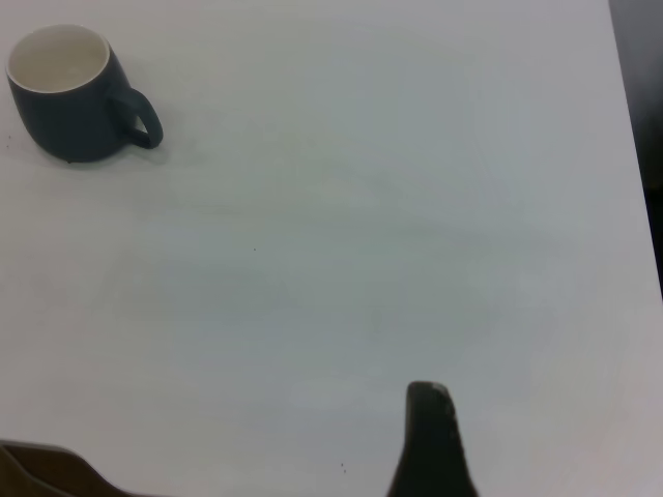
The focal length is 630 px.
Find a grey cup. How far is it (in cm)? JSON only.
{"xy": [67, 105], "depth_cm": 49.6}
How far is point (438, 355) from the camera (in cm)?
49.0
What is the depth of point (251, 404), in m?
0.466
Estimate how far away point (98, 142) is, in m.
0.544
